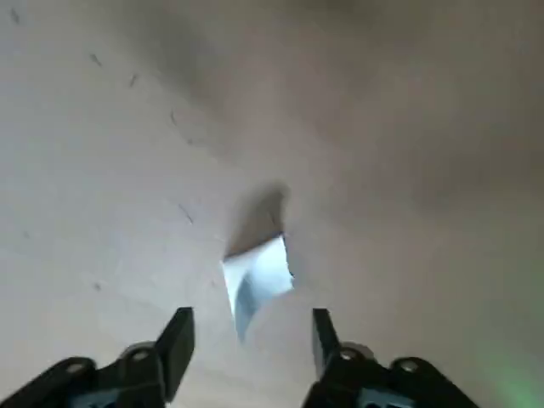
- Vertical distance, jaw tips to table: 3.1 inches
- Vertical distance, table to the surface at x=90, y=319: 0.0 inches
